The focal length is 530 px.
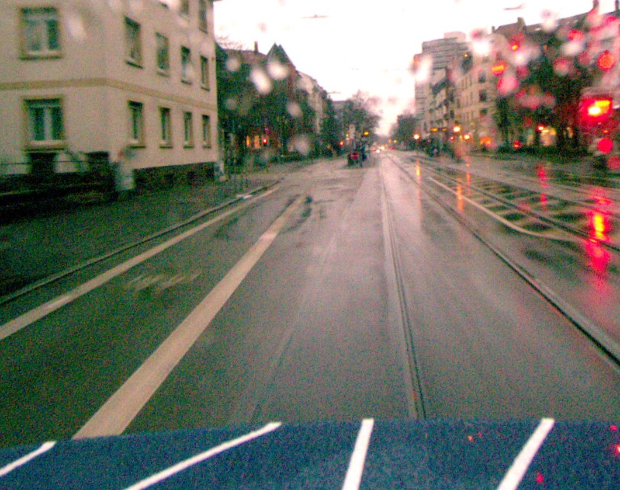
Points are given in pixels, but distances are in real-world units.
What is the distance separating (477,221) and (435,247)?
2.51 metres

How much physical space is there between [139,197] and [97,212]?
4.17 m

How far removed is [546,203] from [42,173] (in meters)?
12.9

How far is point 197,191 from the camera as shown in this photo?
2268 centimetres

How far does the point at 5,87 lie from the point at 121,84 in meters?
3.50

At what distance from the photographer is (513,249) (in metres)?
7.72

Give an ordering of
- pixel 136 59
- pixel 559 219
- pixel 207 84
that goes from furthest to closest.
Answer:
pixel 207 84
pixel 136 59
pixel 559 219

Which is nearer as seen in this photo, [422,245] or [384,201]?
[422,245]

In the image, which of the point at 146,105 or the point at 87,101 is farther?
the point at 146,105

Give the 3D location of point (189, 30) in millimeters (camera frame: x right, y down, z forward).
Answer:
(-5614, -10081, 24534)

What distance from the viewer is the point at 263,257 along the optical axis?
8.66 meters

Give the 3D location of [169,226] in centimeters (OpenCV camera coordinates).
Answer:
(-326, -52, 1326)

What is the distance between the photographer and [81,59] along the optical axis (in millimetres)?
17501

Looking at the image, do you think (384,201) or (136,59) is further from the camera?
(136,59)

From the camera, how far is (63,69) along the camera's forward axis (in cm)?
1765

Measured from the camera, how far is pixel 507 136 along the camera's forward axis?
231ft

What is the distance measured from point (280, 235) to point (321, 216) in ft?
8.35

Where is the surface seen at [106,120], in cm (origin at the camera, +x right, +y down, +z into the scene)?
(-653, -412, 1780)

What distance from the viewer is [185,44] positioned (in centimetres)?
2412

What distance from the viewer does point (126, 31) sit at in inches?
746

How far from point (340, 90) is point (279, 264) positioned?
5545 cm

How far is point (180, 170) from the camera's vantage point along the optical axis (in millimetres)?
23884

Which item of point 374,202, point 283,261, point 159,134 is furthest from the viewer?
point 159,134
